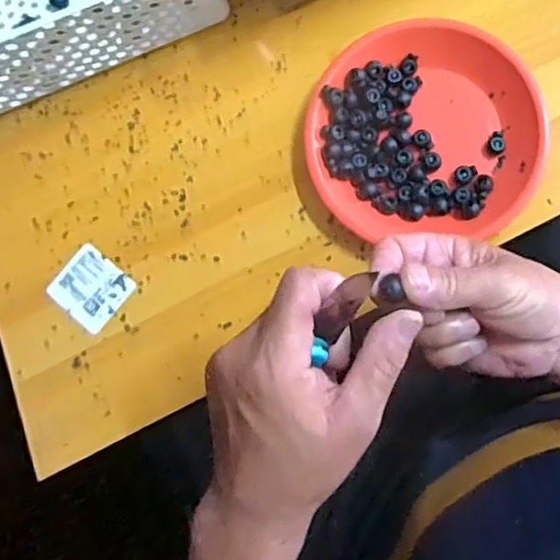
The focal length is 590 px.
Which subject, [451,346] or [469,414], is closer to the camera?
[451,346]

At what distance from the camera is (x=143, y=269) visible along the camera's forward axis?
1.769 ft

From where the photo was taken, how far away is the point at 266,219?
1.681 feet

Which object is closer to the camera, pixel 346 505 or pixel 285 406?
pixel 285 406

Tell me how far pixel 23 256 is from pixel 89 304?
0.074m

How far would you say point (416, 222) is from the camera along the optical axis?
0.461 m

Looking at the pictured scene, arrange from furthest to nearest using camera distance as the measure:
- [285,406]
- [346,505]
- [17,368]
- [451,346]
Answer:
1. [17,368]
2. [346,505]
3. [451,346]
4. [285,406]

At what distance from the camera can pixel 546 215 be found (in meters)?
0.444

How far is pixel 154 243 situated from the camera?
53.8 cm

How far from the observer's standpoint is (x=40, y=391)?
55.1 cm

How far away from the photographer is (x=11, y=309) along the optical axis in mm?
565

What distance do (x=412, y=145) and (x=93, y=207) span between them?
0.277m

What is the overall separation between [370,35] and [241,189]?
0.171 meters

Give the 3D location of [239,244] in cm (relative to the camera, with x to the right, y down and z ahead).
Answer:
(-2.9, -3.3, 51.6)

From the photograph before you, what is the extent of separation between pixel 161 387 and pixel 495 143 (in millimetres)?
325

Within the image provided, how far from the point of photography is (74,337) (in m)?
0.550

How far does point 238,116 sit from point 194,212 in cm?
9.0

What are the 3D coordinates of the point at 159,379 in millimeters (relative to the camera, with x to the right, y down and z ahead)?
(-85, 69, 525)

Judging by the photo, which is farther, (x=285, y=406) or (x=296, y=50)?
(x=296, y=50)

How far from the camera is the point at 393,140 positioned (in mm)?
464

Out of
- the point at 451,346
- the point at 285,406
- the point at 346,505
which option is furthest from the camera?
the point at 346,505

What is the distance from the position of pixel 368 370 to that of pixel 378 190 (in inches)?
7.74

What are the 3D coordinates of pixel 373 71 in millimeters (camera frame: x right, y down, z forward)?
(77, -174, 469)
